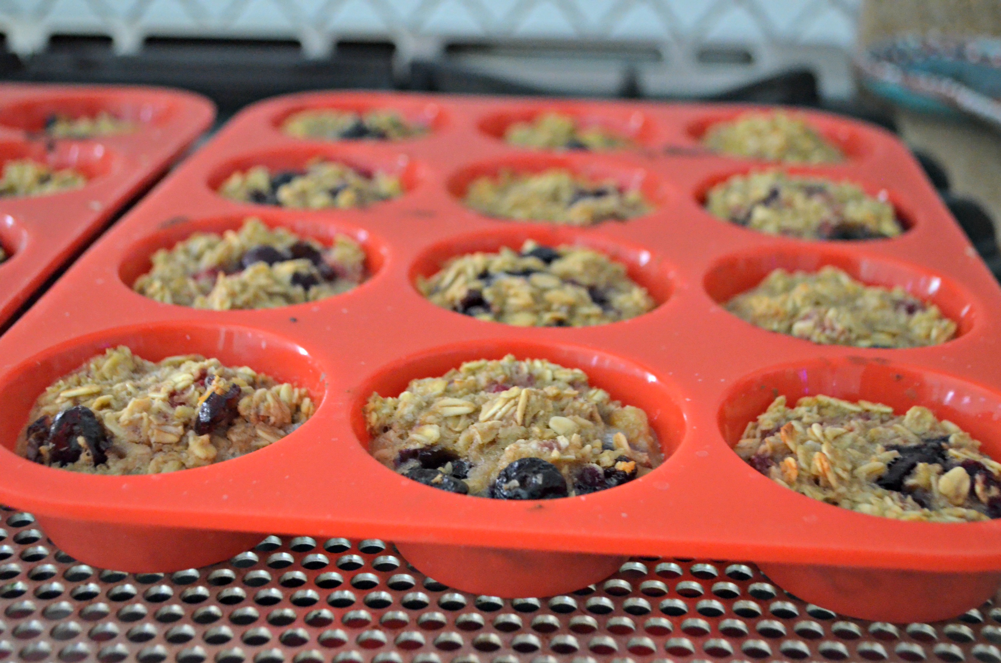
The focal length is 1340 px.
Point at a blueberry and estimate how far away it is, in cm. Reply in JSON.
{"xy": [529, 481], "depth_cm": 26.8}
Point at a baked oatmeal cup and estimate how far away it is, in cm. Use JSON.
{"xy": [511, 433], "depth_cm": 29.0}
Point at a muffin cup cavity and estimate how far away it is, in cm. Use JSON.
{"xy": [559, 354], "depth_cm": 31.4}
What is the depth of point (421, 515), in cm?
25.3
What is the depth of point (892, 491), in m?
0.275
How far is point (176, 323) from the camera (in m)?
0.315
